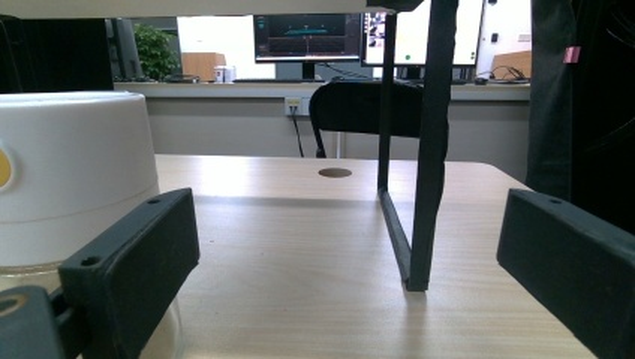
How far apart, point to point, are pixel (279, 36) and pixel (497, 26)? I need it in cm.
It comes to 259 centimetres.
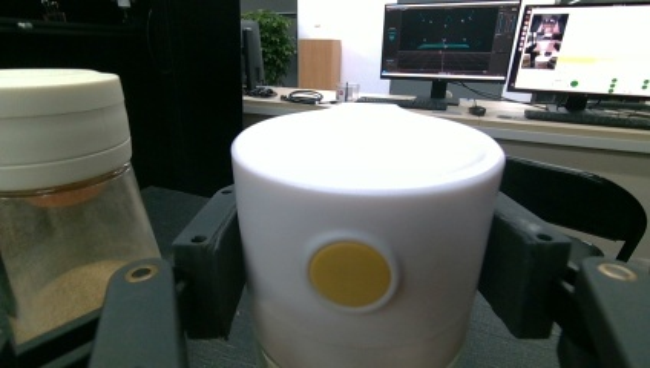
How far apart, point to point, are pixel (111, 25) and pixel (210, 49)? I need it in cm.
It comes to 36 centimetres.
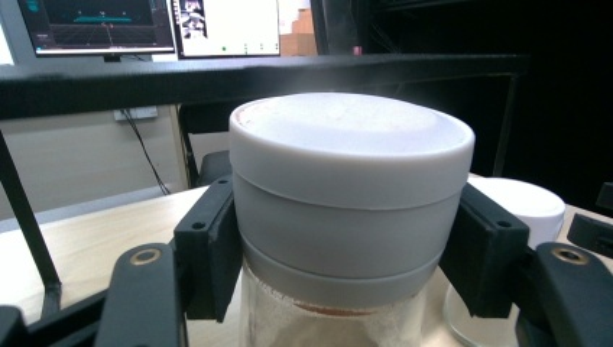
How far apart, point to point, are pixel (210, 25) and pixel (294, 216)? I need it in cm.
It comes to 190 centimetres.
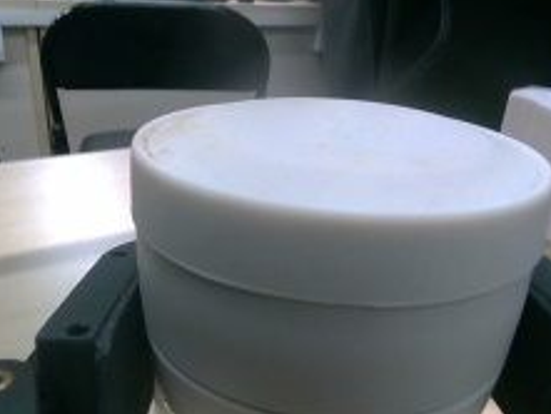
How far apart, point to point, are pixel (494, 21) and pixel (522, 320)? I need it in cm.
It comes to 154 centimetres.
